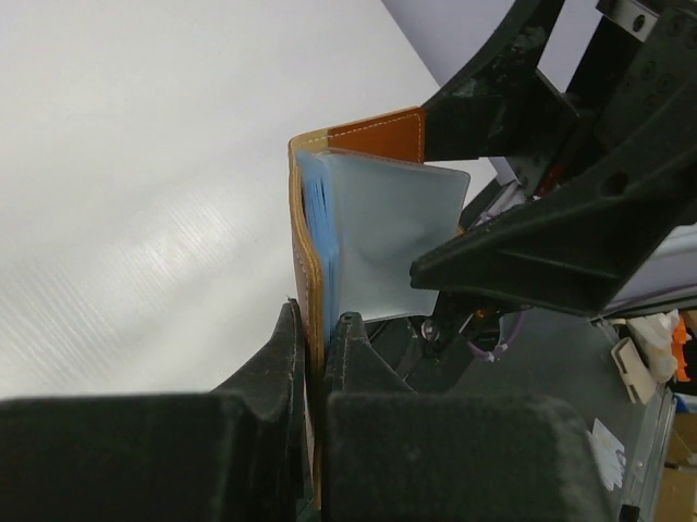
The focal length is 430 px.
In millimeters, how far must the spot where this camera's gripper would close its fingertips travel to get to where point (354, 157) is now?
59

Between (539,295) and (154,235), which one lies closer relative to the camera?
(539,295)

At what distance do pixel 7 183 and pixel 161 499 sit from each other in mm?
441

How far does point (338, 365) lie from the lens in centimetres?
9.3

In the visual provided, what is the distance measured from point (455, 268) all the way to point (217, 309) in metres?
0.314

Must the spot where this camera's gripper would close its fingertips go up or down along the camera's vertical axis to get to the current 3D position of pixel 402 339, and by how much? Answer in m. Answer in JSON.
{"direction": "down", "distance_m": 0.076}

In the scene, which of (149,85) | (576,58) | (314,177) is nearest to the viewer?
(314,177)

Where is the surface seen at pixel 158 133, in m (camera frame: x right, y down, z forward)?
(-0.202, -0.140, 0.444)

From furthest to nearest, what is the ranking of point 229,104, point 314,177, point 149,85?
point 229,104, point 149,85, point 314,177

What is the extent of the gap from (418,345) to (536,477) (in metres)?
0.539

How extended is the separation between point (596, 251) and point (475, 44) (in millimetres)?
655

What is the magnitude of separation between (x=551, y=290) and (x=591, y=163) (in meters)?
0.070

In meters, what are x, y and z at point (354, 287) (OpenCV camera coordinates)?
(0.001, 0.009, 0.183)

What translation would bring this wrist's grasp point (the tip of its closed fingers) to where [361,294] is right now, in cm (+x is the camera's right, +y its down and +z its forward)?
(1.1, -0.6, 3.9)

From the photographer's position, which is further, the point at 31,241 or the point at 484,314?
the point at 484,314

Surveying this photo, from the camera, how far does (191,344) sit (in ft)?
1.327

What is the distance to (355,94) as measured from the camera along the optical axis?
626mm

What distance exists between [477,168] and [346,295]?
2.070 ft

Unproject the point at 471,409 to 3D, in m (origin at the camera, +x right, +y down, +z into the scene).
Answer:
(0.009, 0.011, 0.033)

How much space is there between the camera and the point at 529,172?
0.744 ft

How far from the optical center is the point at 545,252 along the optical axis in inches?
6.57

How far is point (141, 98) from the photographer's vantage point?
0.444 meters

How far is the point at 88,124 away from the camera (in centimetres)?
40.8

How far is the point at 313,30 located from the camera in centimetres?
61.5

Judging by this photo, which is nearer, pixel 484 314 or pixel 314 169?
pixel 314 169

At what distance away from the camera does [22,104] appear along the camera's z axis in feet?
1.251

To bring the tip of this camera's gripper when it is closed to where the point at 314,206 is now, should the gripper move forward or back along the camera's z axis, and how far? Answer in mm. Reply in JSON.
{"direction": "back", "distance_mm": 24}
